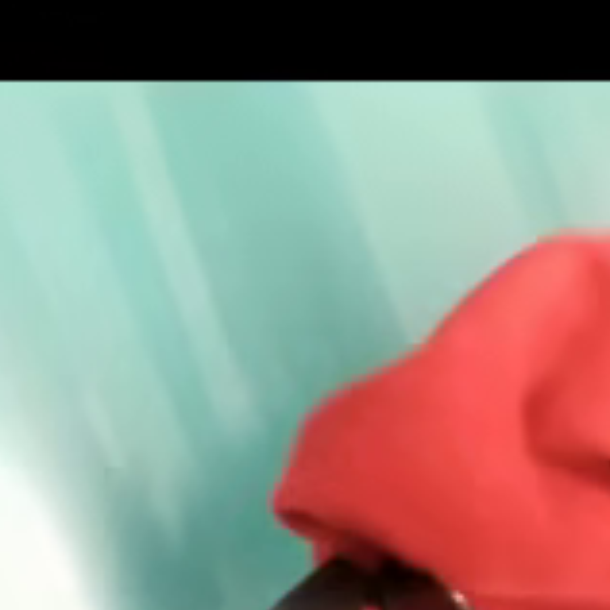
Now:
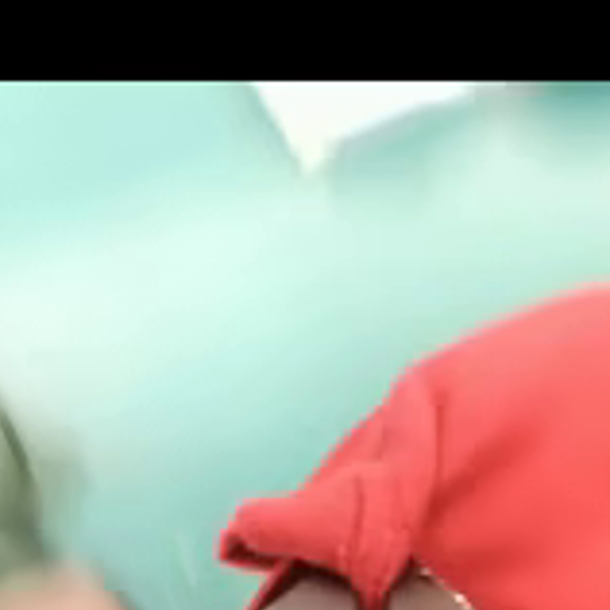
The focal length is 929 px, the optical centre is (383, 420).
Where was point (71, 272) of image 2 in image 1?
out of view
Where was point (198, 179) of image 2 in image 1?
out of view
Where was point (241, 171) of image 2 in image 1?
out of view
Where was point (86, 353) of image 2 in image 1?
out of view
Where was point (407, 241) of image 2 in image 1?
out of view
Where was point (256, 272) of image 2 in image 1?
out of view
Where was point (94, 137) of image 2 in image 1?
out of view
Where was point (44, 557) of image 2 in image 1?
out of view
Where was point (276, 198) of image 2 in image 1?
out of view
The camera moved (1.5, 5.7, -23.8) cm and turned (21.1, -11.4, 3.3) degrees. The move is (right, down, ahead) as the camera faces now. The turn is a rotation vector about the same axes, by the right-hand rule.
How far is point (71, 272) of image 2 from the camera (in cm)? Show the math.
Same point in image 1: out of view, so can't triangulate
Depth ≈ 66.9 cm
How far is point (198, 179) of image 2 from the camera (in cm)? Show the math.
Same point in image 1: out of view, so can't triangulate
Depth ≈ 71.2 cm
